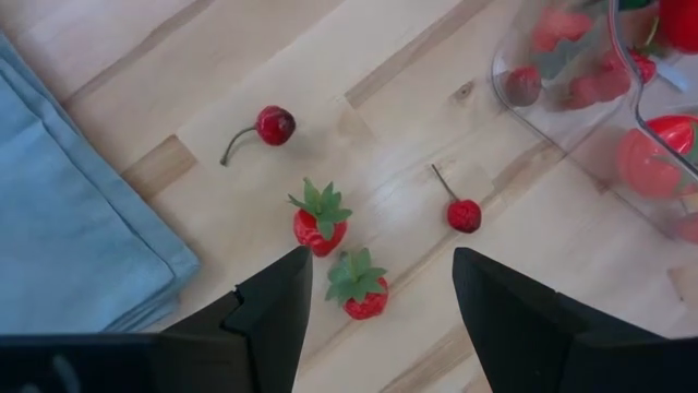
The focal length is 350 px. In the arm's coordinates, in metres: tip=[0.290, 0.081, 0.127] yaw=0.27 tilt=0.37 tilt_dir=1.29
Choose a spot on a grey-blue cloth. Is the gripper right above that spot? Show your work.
Grey-blue cloth: pixel (98, 265)
Where the gripper would land: (337, 228)
Offset right in the image ≈ -0.133 m
Offset up in the image ≈ -0.021 m
Image right, in the arm's axes = (cos(yaw), sin(yaw)) = (cos(0.27), sin(0.27)) = (0.964, 0.267)
Image up, in the arm's axes = (-sin(yaw), cos(yaw)) = (-0.267, 0.964)
Move = offset right × image right + offset up × image up = -0.133 × (0.964, 0.267) + (-0.021) × (-0.267, 0.964) = (-0.123, -0.056) m
Goal = tip + move = (0.290, 0.081) + (-0.123, -0.056) = (0.167, 0.025) m
Length of the move = √((-0.123)² + (-0.056)²) = 0.135 m
Lined up (within 0.02 m)? 0.135 ≥ 0.02, so no
